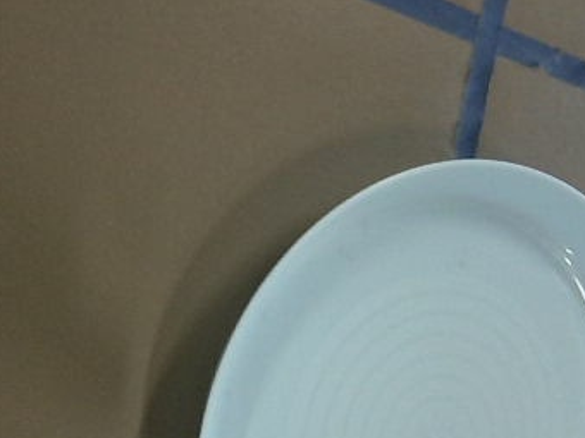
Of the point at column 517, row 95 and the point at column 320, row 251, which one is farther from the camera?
point at column 517, row 95
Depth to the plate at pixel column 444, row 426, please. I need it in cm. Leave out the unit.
27
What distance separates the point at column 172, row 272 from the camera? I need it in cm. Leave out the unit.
23
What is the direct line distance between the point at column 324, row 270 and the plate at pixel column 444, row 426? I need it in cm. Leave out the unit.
7
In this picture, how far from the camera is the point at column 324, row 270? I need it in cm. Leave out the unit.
24
